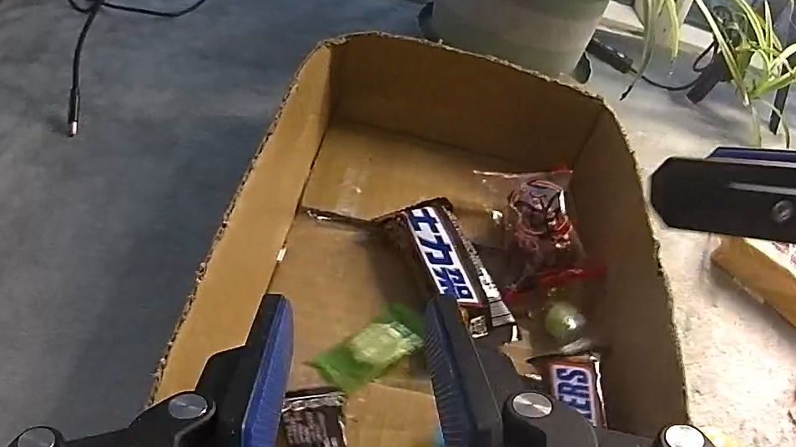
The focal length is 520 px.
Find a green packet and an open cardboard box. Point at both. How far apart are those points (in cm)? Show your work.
Green packet: at (369, 354), depth ≈ 20.1 cm
Open cardboard box: at (244, 223), depth ≈ 18.7 cm
Offset across the image ≈ 7.2 cm
Depth offset = 20.1 - 18.7 = 1.4 cm
Distance = √(offset across the image² + depth offset²) = √(7.2² + 1.4²) = 7.3 cm
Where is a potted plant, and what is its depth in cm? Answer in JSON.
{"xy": [523, 2], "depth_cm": 31.4}
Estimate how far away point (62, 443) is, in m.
0.066
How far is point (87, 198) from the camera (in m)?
0.249
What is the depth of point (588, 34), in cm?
34.4
